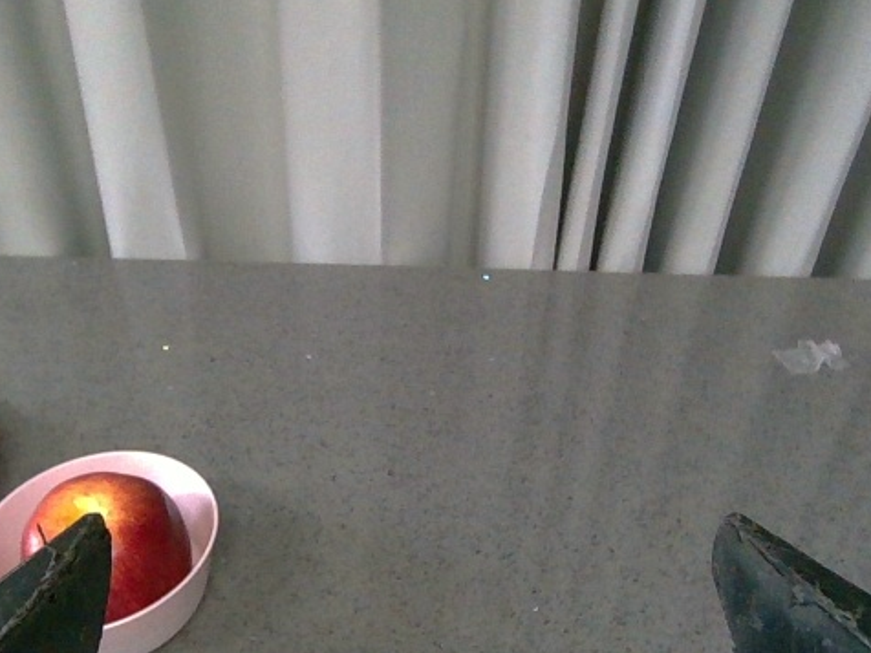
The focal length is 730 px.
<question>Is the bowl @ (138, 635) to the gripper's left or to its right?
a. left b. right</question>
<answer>a.</answer>
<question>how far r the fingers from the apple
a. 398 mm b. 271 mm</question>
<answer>b.</answer>
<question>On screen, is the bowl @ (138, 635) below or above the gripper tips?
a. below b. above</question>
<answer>a.</answer>
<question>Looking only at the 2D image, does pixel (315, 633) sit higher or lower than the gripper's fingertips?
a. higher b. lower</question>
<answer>b.</answer>
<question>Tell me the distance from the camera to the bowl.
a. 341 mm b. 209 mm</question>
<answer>a.</answer>
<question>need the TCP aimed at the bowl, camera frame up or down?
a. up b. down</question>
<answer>b.</answer>
